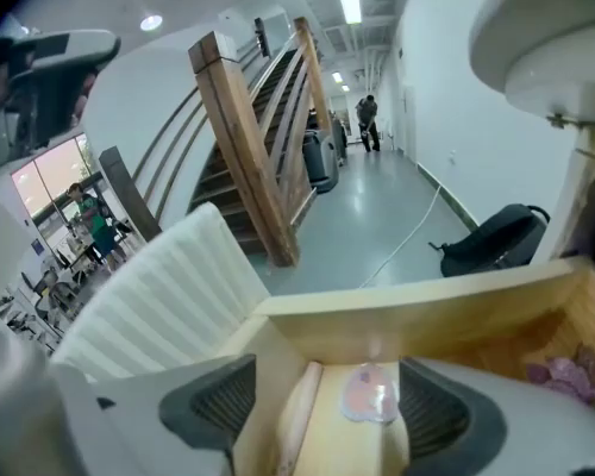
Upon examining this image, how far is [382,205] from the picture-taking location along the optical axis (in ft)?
4.965

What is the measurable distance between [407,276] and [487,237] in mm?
423

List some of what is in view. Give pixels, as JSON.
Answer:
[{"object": "open wooden drawer", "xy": [421, 305]}, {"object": "pale slim stick", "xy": [293, 425]}]

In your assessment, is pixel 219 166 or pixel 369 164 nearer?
pixel 219 166

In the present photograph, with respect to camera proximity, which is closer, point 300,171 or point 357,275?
point 357,275

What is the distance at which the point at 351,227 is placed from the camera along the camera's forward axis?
1.341m

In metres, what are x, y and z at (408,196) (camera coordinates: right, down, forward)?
(1.042, -0.427, 1.523)

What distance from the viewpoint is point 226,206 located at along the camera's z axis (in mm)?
1750

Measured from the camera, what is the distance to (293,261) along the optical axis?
3.732ft

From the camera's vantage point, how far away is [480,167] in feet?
2.398

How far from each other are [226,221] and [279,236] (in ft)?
2.531

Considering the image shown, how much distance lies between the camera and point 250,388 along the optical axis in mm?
72

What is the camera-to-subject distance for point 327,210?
171.8 cm

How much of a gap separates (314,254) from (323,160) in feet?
4.187

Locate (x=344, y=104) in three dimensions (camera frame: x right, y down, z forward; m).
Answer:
(1.075, -3.509, 4.131)

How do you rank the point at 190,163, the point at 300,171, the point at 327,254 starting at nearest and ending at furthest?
the point at 327,254, the point at 300,171, the point at 190,163

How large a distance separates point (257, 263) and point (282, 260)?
257 mm

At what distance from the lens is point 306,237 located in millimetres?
1415
